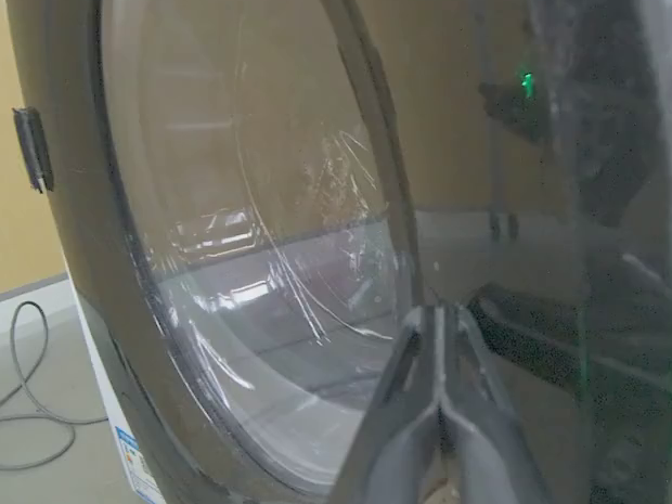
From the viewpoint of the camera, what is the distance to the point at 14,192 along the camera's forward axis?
1.042 m

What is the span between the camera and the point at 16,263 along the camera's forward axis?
1.083 m

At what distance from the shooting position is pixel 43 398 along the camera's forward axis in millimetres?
918

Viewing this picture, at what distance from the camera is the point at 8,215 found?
1044 millimetres

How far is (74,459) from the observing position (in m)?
0.786
